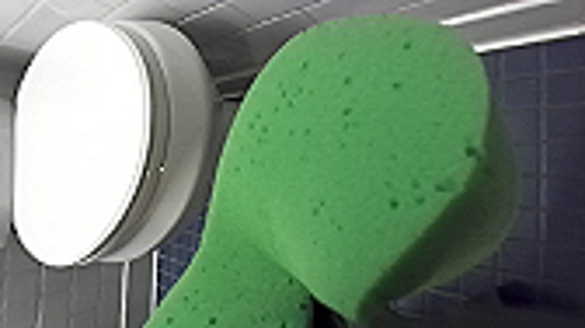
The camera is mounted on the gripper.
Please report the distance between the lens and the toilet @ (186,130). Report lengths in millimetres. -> roughly 340 millimetres
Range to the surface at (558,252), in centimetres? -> roughly 44.0 centimetres
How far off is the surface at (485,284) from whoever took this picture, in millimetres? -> roughly 491 millimetres
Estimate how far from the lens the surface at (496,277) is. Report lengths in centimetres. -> roughly 48.2 centimetres
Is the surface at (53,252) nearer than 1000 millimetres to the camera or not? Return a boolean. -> true
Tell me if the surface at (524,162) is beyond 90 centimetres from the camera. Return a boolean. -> false
